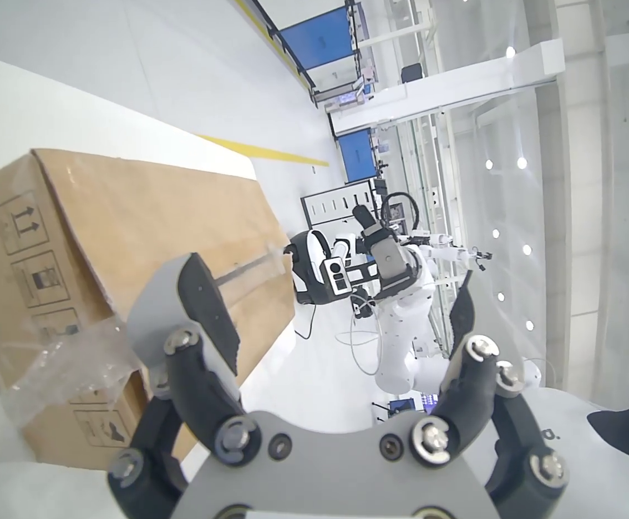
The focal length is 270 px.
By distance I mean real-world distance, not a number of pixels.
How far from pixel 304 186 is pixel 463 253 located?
7.390 feet

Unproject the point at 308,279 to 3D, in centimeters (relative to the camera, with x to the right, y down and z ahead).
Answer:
(-4.6, 18.0, 241.6)

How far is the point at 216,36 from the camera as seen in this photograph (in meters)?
1.988

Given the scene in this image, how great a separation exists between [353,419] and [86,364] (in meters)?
4.085

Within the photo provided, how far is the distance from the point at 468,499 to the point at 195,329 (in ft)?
0.267

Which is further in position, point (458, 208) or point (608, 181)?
point (458, 208)

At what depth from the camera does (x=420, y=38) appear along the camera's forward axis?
516.7 centimetres

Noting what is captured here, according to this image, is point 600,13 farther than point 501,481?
Yes

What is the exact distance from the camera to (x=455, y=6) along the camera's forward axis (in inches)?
184.45

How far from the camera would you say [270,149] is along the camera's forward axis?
269.4cm

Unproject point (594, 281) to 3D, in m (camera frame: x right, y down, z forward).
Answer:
(5.286, 0.414, 4.337)

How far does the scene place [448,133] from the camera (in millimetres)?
6007

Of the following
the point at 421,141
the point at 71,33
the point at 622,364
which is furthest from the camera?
the point at 421,141

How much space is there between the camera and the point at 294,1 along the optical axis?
111.12 inches

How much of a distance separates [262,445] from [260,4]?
155.15 inches

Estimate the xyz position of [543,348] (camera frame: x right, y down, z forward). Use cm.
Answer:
(567.4, 222.5, 593.1)

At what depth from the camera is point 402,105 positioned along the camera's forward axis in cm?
531.4

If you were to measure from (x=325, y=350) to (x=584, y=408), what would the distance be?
2.849m

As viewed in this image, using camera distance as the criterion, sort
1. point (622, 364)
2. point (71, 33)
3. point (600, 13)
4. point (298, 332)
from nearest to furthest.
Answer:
1. point (71, 33)
2. point (298, 332)
3. point (600, 13)
4. point (622, 364)

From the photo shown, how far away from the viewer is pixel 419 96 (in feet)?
16.531

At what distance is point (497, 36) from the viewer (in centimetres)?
431.0

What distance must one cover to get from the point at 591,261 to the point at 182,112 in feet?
21.383

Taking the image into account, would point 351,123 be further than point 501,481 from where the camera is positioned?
Yes
